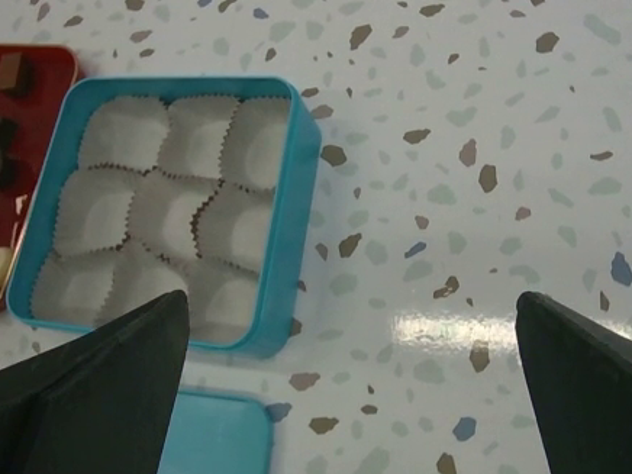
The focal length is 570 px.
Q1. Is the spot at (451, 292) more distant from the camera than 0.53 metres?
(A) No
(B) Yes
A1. (A)

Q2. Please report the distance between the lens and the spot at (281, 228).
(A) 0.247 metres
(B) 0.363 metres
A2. (B)

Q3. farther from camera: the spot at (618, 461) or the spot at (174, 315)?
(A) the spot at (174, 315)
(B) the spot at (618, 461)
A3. (A)

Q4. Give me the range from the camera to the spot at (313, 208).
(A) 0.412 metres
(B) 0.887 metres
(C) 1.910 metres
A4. (A)

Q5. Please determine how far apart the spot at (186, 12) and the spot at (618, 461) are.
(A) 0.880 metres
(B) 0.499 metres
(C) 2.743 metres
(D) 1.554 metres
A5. (B)

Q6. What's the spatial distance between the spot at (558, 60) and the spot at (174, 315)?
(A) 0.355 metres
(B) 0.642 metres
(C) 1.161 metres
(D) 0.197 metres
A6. (A)

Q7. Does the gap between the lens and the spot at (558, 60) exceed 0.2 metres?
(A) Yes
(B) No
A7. (A)

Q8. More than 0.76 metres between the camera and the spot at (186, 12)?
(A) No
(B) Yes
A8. (A)

